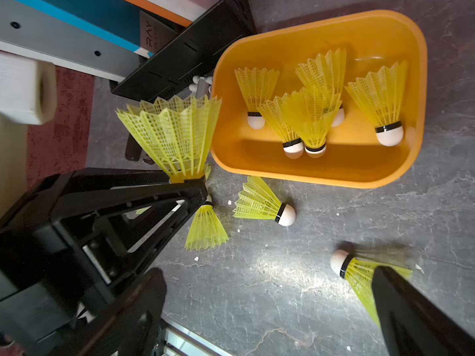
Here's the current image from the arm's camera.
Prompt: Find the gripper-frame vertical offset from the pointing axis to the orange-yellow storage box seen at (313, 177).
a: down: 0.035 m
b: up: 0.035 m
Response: a

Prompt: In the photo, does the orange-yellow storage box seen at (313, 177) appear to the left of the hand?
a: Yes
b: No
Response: b

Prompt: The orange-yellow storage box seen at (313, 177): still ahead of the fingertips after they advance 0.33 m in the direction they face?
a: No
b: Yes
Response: a

